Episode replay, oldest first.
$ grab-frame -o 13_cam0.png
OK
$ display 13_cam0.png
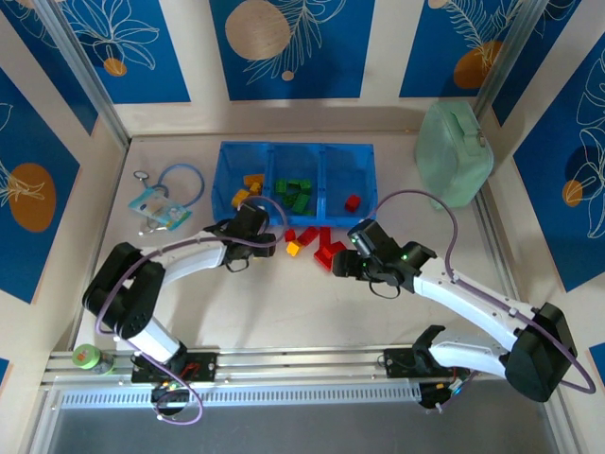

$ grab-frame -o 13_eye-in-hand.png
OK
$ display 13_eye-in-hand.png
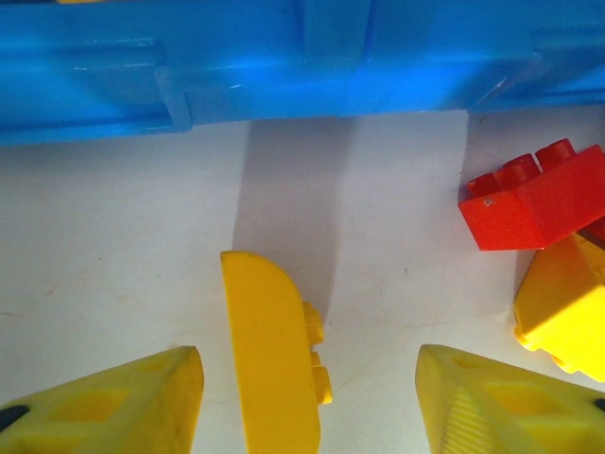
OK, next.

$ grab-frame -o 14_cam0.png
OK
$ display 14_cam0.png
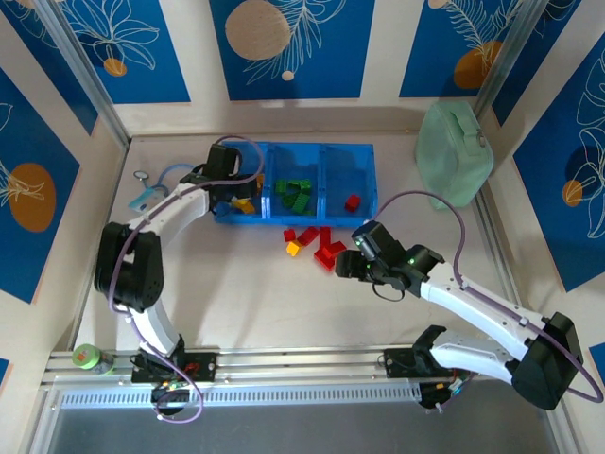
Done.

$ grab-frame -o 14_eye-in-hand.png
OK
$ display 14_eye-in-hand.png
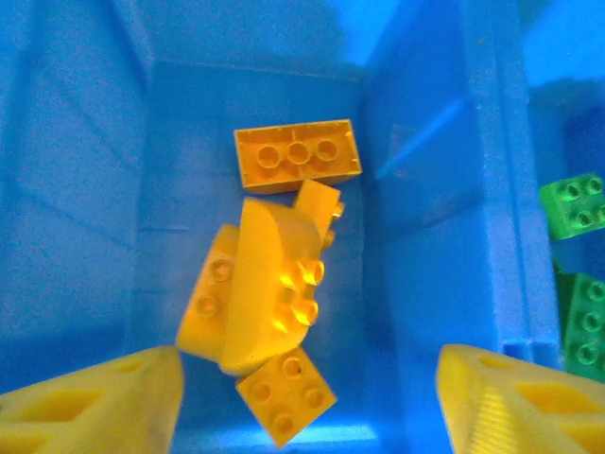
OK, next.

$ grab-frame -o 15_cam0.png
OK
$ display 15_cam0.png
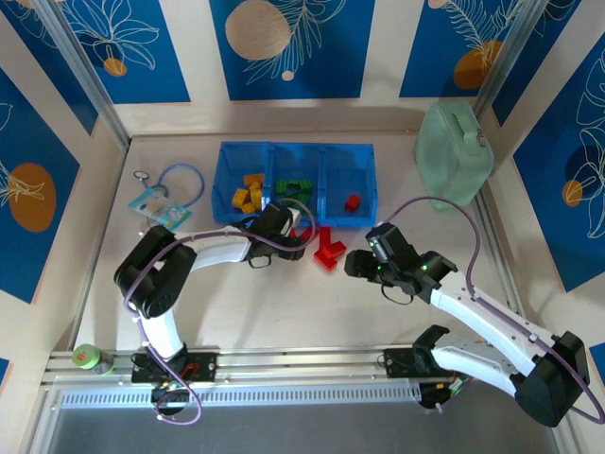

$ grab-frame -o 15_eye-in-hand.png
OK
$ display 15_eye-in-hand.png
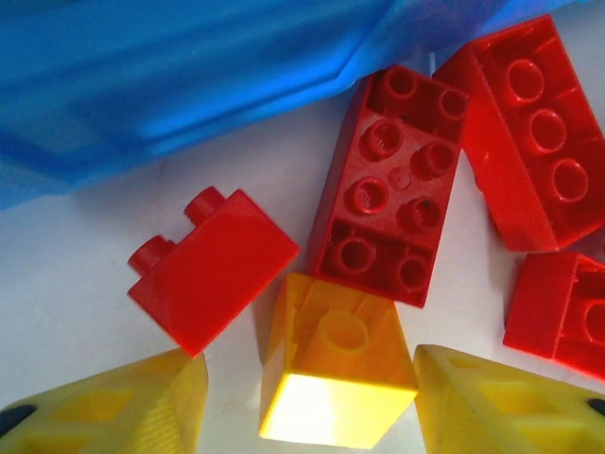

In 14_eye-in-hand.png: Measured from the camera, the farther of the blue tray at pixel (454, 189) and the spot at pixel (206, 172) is the spot at pixel (206, 172).
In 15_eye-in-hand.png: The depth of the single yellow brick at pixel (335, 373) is 8.1 centimetres.
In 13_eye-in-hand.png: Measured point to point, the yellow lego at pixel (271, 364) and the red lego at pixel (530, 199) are 8.5 centimetres apart.
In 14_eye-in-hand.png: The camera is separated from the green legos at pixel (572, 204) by 20.3 centimetres.
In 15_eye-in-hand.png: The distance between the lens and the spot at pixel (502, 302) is 12.4 centimetres.
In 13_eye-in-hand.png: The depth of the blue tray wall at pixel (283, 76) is 7.9 centimetres.
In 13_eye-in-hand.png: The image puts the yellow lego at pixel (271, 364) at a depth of 10.0 centimetres.
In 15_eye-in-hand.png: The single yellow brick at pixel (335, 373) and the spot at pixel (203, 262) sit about 3.8 centimetres from each other.
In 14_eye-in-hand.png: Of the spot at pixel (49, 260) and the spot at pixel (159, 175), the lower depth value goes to the spot at pixel (49, 260).
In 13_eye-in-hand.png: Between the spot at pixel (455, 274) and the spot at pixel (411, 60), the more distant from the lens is the spot at pixel (455, 274).
